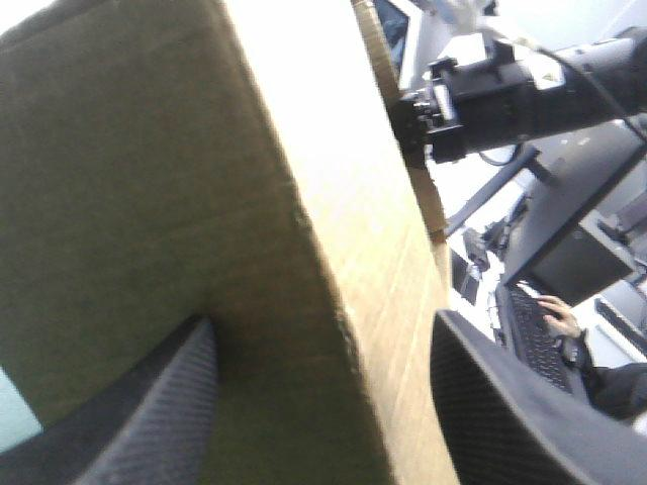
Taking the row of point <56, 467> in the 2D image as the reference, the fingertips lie above it.
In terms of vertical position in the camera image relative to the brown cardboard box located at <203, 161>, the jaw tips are further down.
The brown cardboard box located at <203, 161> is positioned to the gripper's left.
